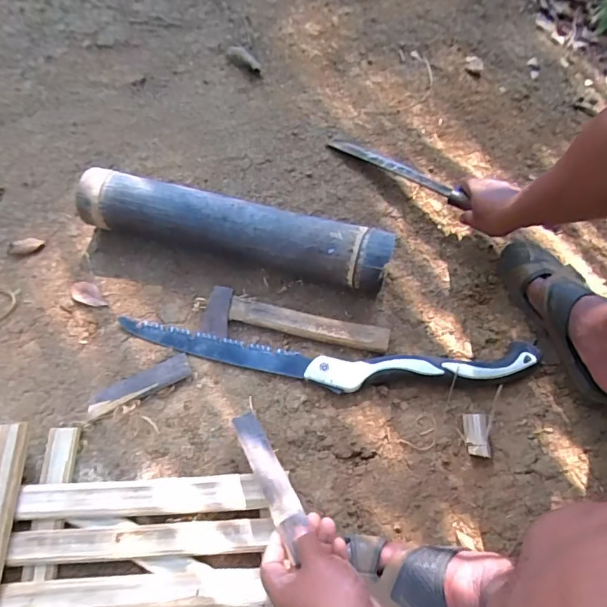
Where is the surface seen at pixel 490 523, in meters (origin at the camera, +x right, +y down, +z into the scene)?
(0.238, 0.280, 0.592)

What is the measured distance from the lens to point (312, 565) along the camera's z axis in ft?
1.315

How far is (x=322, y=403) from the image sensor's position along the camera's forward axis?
0.648m

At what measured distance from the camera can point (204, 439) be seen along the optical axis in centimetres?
62.0

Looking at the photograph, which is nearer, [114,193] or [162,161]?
[114,193]

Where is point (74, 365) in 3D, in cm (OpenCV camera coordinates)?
(-32.5, 8.9, 65.8)

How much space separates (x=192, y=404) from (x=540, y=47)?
1146mm

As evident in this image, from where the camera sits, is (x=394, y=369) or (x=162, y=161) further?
(x=162, y=161)

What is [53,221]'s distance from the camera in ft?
2.520

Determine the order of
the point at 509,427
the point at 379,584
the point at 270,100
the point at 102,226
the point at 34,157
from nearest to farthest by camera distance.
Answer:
the point at 379,584, the point at 509,427, the point at 102,226, the point at 34,157, the point at 270,100

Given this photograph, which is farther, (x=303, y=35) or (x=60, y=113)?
(x=303, y=35)

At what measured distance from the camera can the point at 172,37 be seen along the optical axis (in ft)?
3.367

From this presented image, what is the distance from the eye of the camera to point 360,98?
3.079 ft

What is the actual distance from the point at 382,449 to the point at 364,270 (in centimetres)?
24.9

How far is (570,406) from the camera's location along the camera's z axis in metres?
0.659

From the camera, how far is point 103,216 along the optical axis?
27.76 inches

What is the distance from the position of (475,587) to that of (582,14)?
140.1cm

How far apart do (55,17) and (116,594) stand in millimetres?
1155

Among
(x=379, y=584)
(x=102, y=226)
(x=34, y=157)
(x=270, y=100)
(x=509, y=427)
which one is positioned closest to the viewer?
(x=379, y=584)

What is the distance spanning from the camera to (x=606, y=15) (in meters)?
1.184

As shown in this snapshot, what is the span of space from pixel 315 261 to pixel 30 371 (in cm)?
43.0

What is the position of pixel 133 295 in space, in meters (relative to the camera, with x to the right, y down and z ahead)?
(-0.260, -0.013, 0.711)

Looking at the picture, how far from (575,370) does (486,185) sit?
298 millimetres
